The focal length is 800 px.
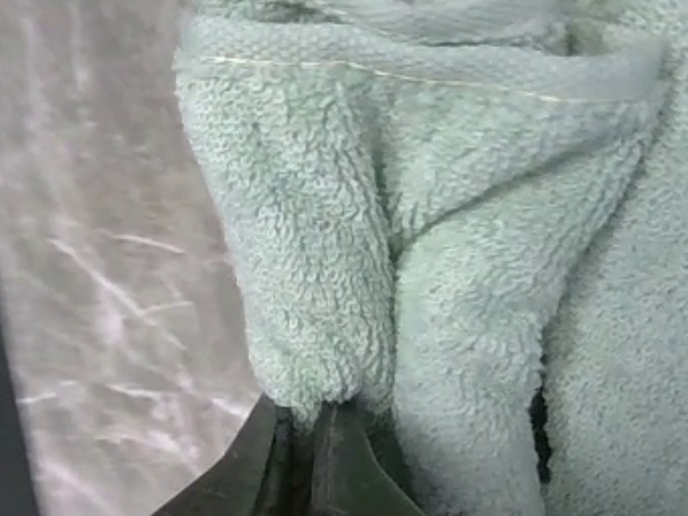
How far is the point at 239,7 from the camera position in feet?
0.384

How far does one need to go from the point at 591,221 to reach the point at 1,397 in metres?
0.198

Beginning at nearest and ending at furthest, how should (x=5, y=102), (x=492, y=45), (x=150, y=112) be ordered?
(x=492, y=45)
(x=150, y=112)
(x=5, y=102)

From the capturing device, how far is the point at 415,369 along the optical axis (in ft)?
0.406

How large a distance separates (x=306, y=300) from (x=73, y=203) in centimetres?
11.0

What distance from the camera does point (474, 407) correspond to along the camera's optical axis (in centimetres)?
12.1

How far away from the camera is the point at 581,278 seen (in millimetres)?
124

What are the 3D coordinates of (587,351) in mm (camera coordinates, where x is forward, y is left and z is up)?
(125, -38, -15)

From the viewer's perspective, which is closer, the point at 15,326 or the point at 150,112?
the point at 150,112

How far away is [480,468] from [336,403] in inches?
0.99

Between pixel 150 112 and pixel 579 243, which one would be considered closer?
pixel 579 243

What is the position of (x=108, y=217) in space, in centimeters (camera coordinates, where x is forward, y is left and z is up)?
(20.2, 6.0, 1.0)

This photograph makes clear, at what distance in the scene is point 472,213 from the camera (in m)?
0.119

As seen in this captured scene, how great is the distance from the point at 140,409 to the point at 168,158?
69mm

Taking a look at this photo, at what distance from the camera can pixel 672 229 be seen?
0.382 feet

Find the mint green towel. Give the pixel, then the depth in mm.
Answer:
(525, 177), 117 mm

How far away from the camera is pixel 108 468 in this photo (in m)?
0.224

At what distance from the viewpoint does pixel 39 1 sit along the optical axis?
0.201 m
